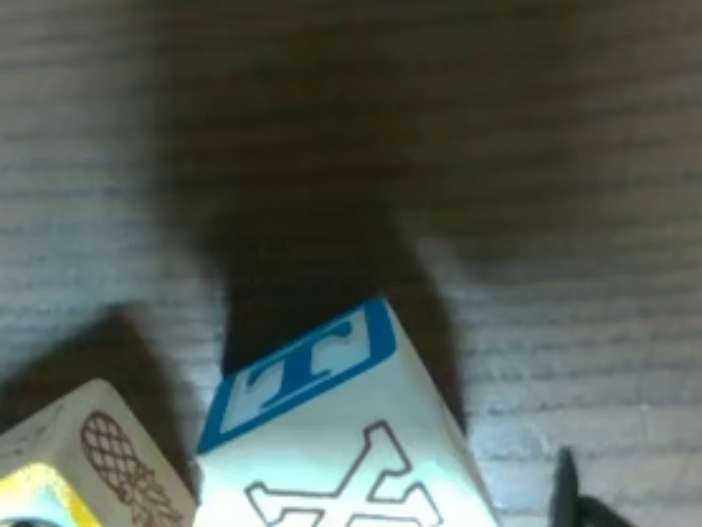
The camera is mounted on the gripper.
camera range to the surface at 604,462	14 cm
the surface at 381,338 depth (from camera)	11 cm
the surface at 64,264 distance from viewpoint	13 cm
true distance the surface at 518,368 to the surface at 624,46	5 cm
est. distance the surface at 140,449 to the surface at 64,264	3 cm
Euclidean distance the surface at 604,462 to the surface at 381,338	5 cm
